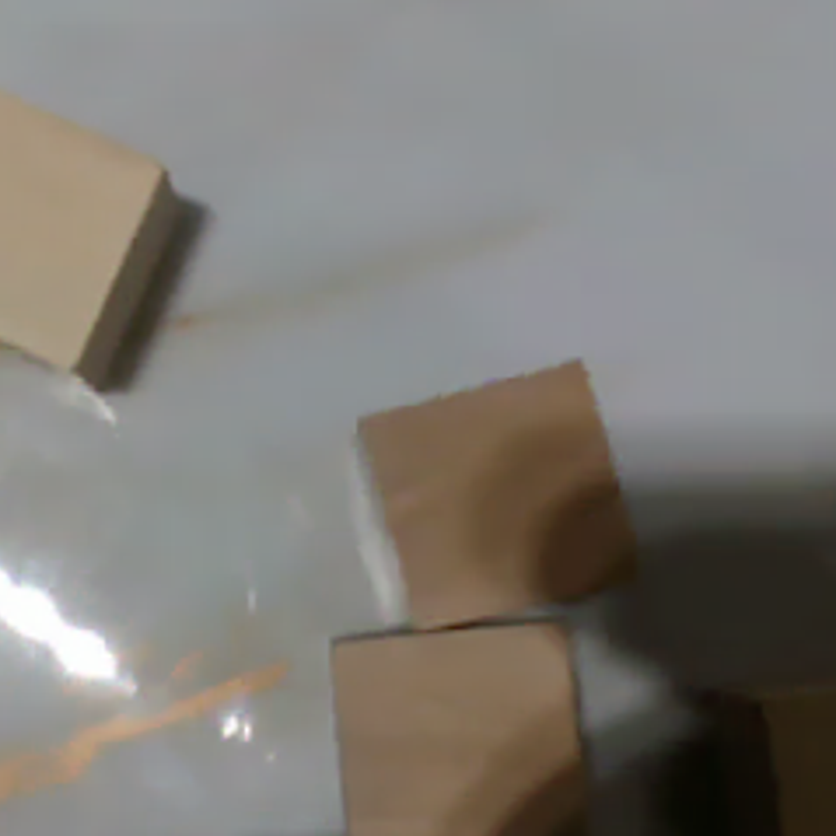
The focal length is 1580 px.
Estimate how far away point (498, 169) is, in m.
0.23
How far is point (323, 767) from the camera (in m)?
0.23
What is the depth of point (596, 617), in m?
0.23
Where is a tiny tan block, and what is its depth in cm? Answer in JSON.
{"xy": [456, 701], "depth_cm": 18.9}
